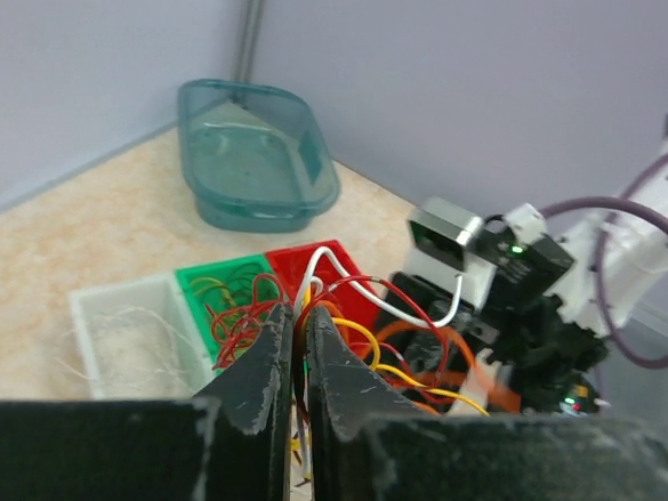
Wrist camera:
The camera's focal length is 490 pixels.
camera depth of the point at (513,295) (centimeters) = 37.7
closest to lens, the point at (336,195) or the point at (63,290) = point at (63,290)
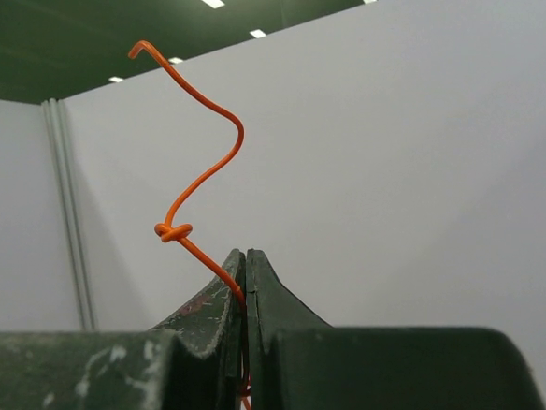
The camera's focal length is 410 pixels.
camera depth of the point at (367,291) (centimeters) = 71.0
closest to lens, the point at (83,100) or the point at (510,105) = point at (510,105)
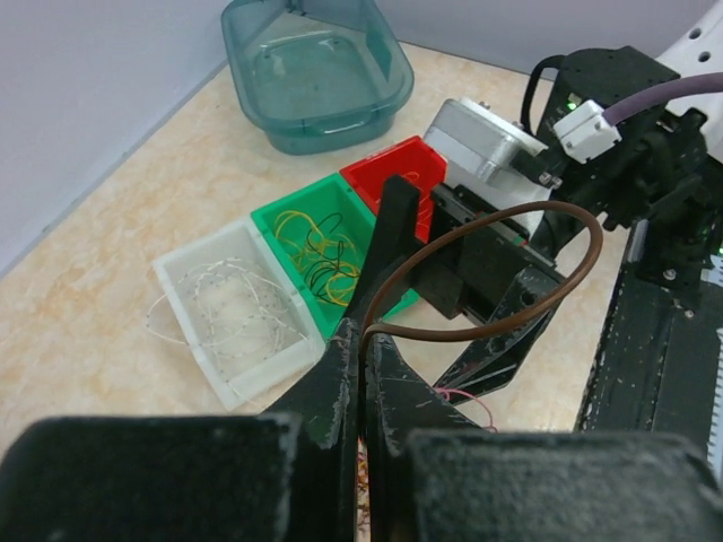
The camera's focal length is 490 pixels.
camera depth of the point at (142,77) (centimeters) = 75.2
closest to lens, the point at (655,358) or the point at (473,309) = point at (473,309)
